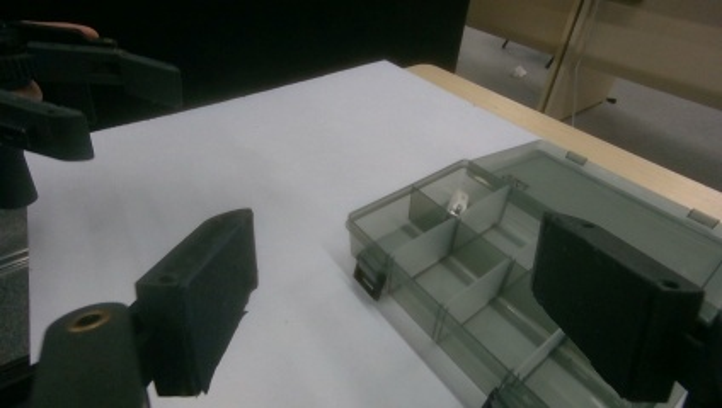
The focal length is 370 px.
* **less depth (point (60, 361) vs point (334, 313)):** point (60, 361)
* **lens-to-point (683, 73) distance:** 1.244 m
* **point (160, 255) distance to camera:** 0.295 m
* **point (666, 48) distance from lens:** 1.258 m
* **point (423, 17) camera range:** 1.152 m
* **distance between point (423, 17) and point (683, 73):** 0.913 m
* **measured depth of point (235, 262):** 0.068 m
